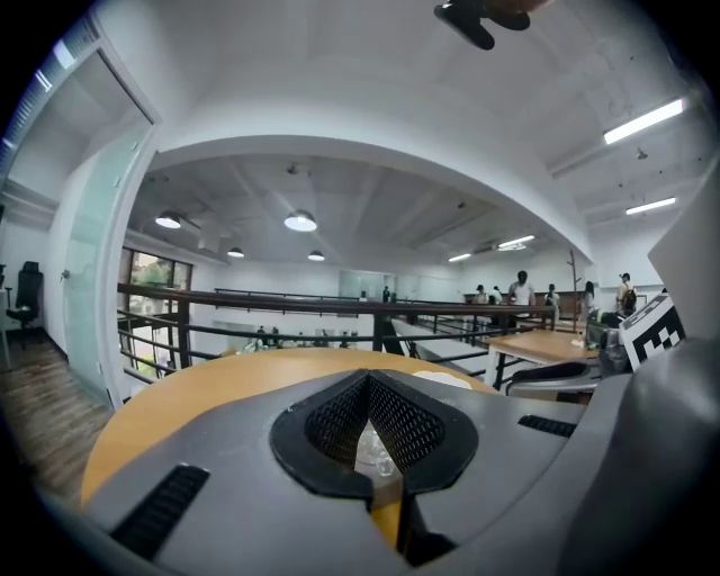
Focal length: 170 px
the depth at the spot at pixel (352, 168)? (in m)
Roughly 2.727 m.
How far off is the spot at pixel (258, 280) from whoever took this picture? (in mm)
I'd estimate 5370 mm.
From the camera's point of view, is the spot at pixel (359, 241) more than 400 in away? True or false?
false
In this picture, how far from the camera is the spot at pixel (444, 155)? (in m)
The camera is 1.158 m from the spot at pixel (444, 155).
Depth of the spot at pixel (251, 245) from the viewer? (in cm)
I'd estimate 512.8 cm.
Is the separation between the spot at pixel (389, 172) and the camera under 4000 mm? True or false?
true
